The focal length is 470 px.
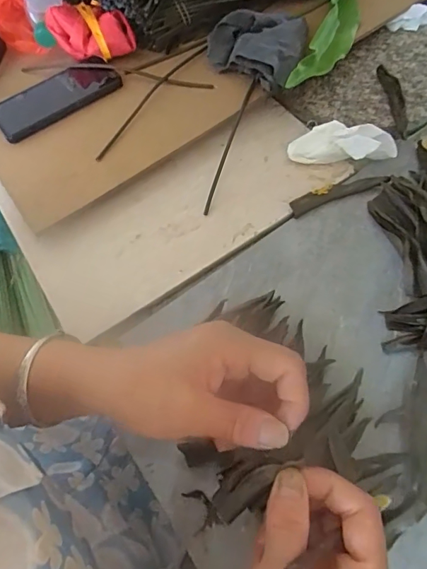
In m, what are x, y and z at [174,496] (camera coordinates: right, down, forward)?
(-0.031, 0.169, 0.391)

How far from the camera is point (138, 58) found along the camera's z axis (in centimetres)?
61.4

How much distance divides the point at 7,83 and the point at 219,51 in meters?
0.302

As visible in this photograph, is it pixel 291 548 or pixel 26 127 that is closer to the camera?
pixel 291 548

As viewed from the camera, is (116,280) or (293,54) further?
(293,54)

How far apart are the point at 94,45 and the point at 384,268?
461 mm

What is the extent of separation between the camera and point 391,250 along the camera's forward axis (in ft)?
1.514

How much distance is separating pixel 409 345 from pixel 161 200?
11.62 inches

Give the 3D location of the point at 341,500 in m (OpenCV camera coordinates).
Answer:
(0.067, 0.112, 0.256)

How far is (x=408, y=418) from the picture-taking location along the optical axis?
391mm

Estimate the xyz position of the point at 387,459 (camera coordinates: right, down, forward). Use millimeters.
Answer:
(140, 138, 386)

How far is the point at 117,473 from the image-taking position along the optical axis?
20.69 inches

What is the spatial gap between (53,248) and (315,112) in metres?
0.344

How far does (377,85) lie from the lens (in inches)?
22.18

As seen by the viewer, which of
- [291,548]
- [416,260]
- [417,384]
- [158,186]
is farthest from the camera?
[158,186]

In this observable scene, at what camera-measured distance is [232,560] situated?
37.0 centimetres

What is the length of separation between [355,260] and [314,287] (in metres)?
0.051

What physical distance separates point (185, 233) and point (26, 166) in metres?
0.218

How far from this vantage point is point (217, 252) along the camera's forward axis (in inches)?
19.28

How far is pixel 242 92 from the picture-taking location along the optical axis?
55.1 cm

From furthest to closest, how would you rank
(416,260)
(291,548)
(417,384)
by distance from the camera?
(416,260) → (417,384) → (291,548)

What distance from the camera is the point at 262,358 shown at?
26.6 centimetres

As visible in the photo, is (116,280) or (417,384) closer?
(417,384)
